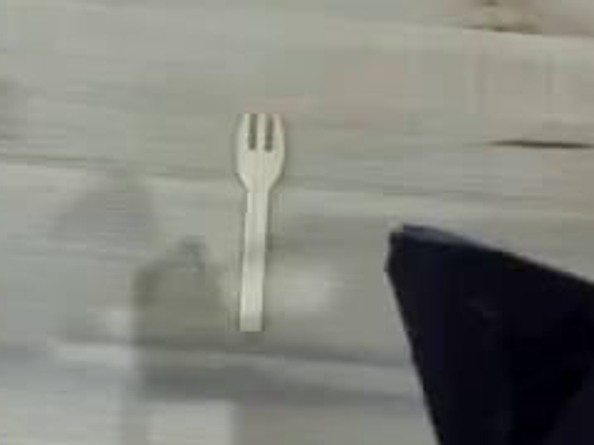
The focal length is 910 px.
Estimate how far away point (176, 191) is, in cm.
47.5
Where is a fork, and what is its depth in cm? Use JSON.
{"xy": [261, 137], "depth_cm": 47.5}
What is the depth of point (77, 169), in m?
0.48
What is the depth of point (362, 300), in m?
0.47
